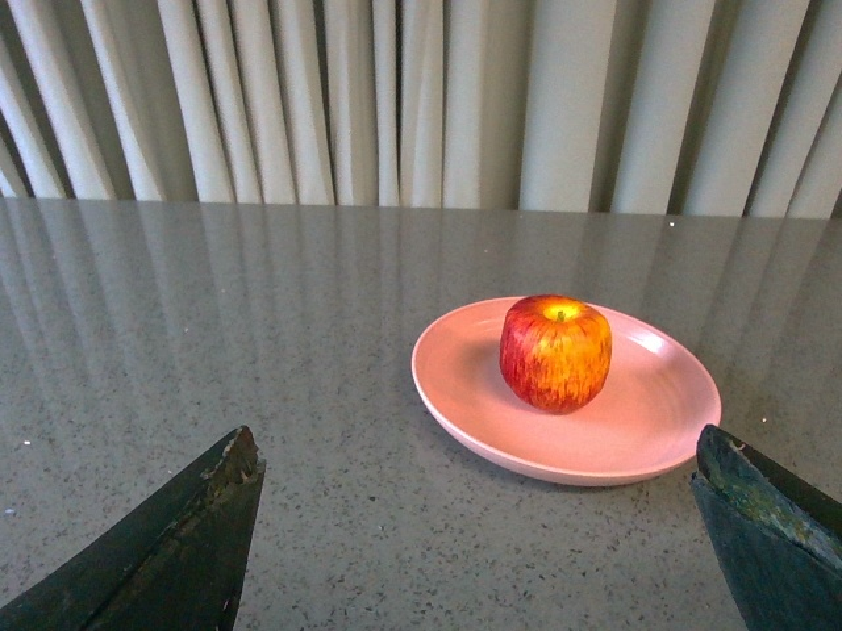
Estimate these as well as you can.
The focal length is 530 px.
Aligning with the shallow pink plate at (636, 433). Lateral correction? Vertical correction in cm?
=> 13 cm right, then 15 cm down
The apple, left or right of the fingertips, and how much in cm?
=> 7 cm right
how far till the fingertips are even with the apple
Answer in cm.
=> 18 cm
How far should the end effector advance along its axis to be level with the shallow pink plate in cm?
=> 17 cm
